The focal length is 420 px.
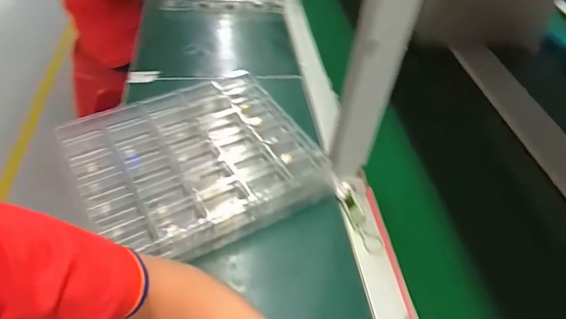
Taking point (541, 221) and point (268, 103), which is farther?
point (541, 221)

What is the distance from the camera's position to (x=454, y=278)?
3.025ft

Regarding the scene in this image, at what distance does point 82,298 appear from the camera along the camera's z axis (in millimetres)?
300

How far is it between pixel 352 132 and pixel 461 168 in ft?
1.43

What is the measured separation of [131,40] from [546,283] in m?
1.09

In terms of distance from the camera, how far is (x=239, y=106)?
623mm

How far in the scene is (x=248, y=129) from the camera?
585 millimetres

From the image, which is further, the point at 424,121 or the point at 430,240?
the point at 430,240

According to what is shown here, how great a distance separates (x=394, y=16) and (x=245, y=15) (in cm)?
56.0

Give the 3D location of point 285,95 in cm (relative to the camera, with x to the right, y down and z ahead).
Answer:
(0.4, -11.4, 76.1)

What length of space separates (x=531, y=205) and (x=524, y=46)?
0.36 metres

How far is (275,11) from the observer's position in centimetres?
93.5

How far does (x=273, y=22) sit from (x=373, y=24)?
0.51 meters

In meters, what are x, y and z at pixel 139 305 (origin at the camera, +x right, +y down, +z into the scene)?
(-0.116, 0.118, 0.343)

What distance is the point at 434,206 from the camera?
3.005ft

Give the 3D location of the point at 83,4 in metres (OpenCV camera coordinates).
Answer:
(-0.487, -0.378, 1.036)

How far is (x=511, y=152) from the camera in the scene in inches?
32.82

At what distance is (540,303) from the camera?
33.62 inches

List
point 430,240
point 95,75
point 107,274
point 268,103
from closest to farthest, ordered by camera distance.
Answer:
point 107,274
point 268,103
point 430,240
point 95,75

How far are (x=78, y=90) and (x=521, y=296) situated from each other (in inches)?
50.08

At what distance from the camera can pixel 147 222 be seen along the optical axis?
46.8 centimetres

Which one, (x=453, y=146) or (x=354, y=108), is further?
(x=453, y=146)

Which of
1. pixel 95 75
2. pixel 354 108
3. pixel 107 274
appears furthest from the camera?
pixel 95 75
